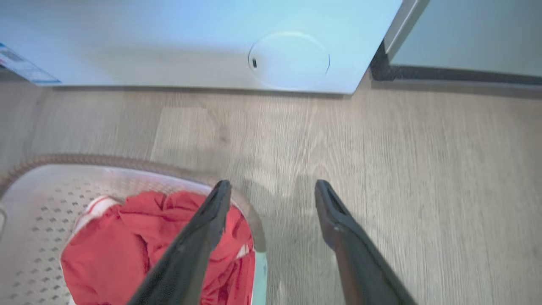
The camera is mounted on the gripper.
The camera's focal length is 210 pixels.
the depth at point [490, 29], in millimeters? 217 mm
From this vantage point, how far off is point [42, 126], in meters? 0.399 m
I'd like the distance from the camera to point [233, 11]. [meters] 0.210 m
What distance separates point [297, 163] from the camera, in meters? 0.350 m
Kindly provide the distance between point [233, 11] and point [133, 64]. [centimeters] 19.5 cm
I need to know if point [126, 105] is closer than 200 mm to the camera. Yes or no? no
